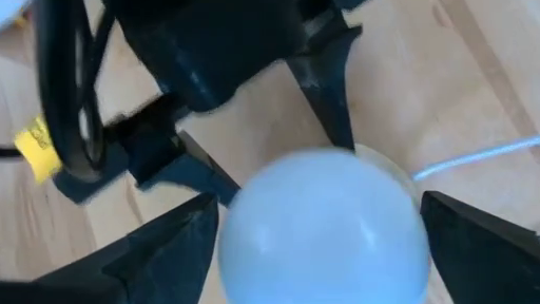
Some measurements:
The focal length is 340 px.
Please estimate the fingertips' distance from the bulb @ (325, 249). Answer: About 1.4 centimeters from the bulb @ (325, 249).
